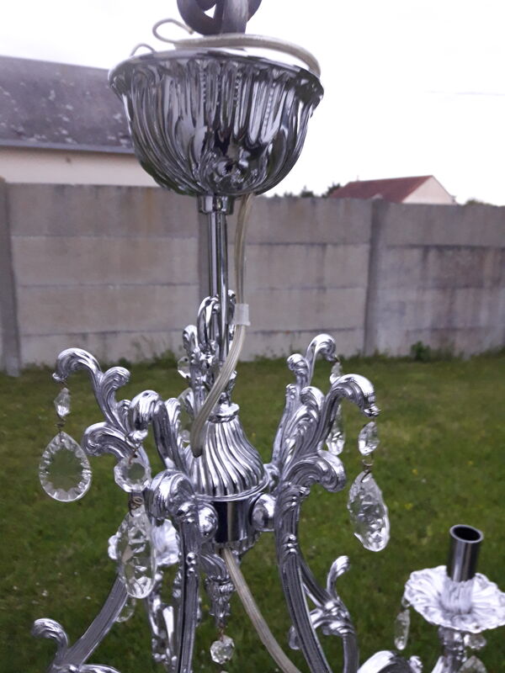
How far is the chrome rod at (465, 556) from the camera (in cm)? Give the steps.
Endpoints: (466, 525), (461, 582)
Real span ≈ 4.8 cm
Span in the image = sqrt((466 - 461)^2 + (582 - 525)^2) = 57 px
Focal length ≈ 550 px
Distance = focal length * real span / span in the image = 550 * 4.8 / 57 = 46.3 cm
